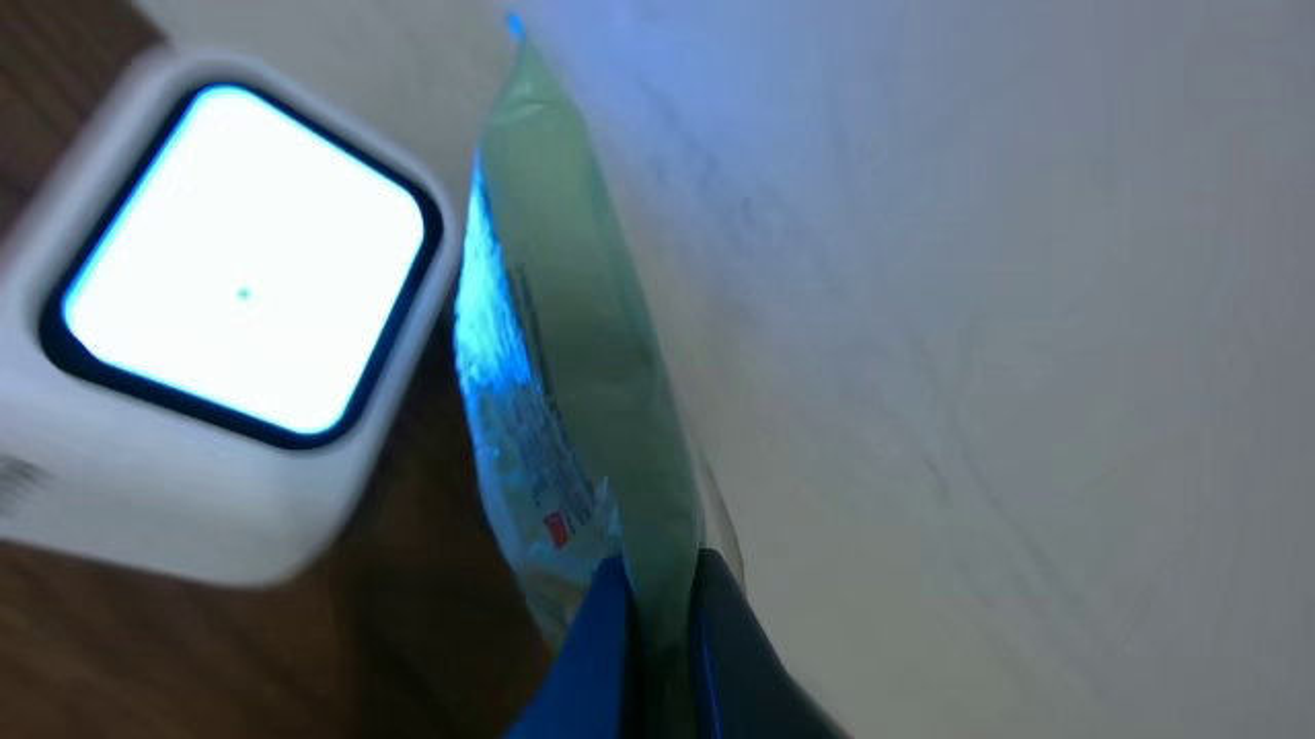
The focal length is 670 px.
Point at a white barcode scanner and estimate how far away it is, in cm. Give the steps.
Pixel: (231, 255)
Edges: (99, 557), (303, 88)
Apparent size = √((303 − 99)² + (557 − 88)²) = 511 px
Actual size ≈ 12.6 cm
Distance = focal length × actual size ÷ apparent size = 670 × 12.6 ÷ 511 = 16.5 cm
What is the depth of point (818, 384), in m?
0.24
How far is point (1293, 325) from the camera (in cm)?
17.6
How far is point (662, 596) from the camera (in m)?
0.09
